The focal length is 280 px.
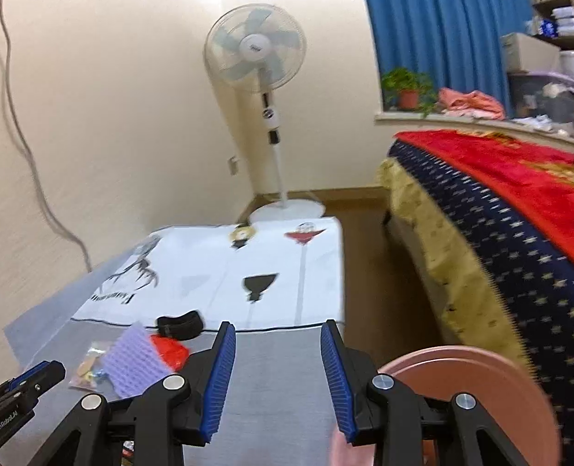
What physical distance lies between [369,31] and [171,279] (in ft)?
4.96

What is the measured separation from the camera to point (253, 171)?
1.61 m

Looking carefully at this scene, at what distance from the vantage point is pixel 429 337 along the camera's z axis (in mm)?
713

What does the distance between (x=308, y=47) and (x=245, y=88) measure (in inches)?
17.18

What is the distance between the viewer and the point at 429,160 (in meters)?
0.62

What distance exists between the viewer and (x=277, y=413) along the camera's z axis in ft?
0.75

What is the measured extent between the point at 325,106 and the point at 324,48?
13.08 inches

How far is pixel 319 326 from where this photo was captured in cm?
32.8

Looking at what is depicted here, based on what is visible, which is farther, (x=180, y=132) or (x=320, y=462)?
(x=180, y=132)

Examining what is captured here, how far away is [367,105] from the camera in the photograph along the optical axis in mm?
1380

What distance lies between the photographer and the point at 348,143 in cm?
148.5

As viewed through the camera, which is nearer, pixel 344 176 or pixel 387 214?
pixel 387 214

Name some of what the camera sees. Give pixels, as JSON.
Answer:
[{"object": "pink bin", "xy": [504, 401]}]

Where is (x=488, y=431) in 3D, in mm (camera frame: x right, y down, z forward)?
(54, 50, 46)

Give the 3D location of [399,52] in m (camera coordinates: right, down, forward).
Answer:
(0.837, -1.365, 1.681)

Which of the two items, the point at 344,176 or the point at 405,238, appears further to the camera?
the point at 344,176

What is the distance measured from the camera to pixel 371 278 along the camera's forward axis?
39.55 inches

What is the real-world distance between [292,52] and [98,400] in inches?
52.28
